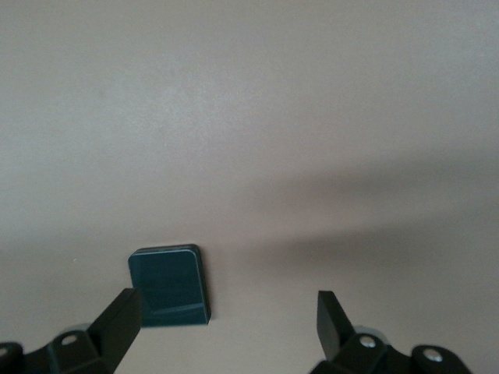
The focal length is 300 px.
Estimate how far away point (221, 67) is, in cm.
28.0
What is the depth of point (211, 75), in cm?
28.2
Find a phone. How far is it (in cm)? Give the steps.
Position in the image: (170, 284)
Edge pixels: (163, 246), (175, 326)
Span in the image = sqrt((175 - 163)^2 + (326 - 246)^2) = 81 px
Physical span ≈ 8.6 cm
Distance = focal length * physical span / span in the image = 300 * 8.6 / 81 = 31.9 cm
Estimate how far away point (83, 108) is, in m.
0.297
